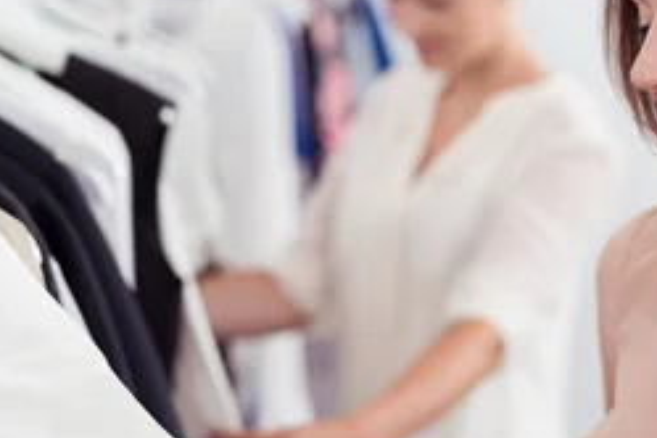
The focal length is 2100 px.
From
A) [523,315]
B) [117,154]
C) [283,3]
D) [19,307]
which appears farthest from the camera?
[283,3]

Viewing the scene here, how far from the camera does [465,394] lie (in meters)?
2.65

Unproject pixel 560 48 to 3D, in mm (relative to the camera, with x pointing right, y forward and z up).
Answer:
(521, 4702, 382)

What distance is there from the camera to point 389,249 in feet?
9.36

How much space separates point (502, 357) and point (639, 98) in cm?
96

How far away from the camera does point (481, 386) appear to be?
2.76 meters

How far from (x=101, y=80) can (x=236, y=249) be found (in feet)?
3.82

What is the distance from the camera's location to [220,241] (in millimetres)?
3509

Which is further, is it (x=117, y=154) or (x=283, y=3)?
(x=283, y=3)

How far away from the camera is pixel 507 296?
8.70ft

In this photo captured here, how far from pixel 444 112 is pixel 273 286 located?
0.34 metres

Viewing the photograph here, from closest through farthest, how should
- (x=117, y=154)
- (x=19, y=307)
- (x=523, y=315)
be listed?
(x=19, y=307)
(x=117, y=154)
(x=523, y=315)

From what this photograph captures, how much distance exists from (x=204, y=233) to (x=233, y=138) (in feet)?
1.40

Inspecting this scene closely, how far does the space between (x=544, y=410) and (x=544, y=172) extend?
0.33 metres

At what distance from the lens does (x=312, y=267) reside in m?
2.94

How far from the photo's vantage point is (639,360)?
5.92 ft

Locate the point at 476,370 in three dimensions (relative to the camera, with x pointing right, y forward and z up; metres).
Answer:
(0.19, 2.64, -0.19)

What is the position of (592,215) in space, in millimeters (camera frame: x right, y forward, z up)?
(348, 2766, 5)

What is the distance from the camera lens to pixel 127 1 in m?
3.27

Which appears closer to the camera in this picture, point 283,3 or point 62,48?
point 62,48

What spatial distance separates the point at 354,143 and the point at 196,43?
58 centimetres

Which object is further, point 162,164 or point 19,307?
point 162,164

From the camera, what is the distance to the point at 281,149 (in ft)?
11.6
